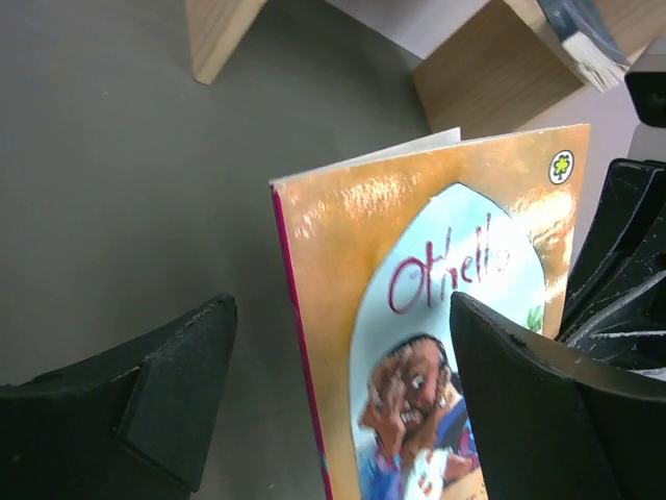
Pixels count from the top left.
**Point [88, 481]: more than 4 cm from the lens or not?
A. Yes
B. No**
A

